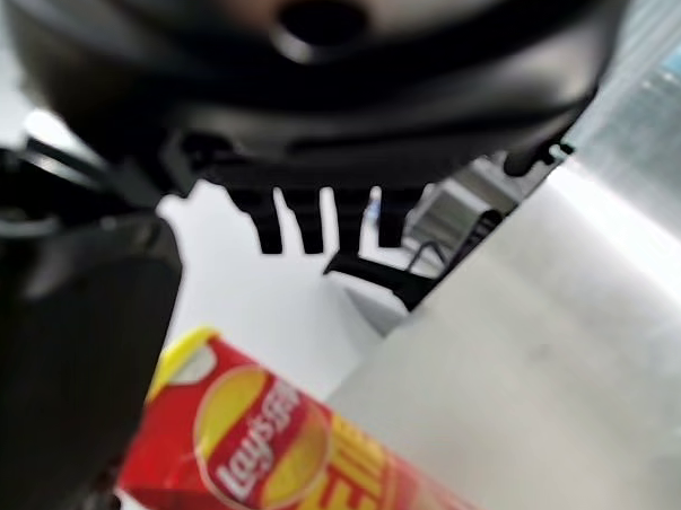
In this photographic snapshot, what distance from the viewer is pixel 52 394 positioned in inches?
1.97

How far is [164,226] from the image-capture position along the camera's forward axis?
0.061 m

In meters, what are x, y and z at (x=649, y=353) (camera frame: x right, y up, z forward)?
(0.177, -0.057, 0.193)

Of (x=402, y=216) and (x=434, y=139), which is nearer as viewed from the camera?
(x=434, y=139)

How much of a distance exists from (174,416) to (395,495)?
8.1cm

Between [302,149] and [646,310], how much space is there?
25.6 cm

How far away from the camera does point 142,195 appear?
0.195 feet

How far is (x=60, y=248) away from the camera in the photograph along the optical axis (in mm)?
46

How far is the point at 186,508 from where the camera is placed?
10.4 cm

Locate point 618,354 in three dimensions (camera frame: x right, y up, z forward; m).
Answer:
(0.169, -0.061, 0.205)

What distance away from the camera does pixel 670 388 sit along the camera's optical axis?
0.172 m

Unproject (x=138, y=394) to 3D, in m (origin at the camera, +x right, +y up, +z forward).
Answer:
(-0.040, -0.028, 0.068)

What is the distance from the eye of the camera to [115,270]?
0.054 meters

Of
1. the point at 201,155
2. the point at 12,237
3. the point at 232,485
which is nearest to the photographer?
the point at 12,237

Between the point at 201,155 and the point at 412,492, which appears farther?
the point at 412,492

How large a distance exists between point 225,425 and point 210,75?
107 mm

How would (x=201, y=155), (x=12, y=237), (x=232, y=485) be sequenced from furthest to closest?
1. (x=232, y=485)
2. (x=201, y=155)
3. (x=12, y=237)

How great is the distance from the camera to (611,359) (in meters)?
0.207

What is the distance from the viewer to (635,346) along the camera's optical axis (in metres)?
0.201

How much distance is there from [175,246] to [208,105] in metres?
0.027

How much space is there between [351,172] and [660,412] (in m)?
0.211

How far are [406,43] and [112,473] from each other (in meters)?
0.097

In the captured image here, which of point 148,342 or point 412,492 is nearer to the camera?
point 148,342
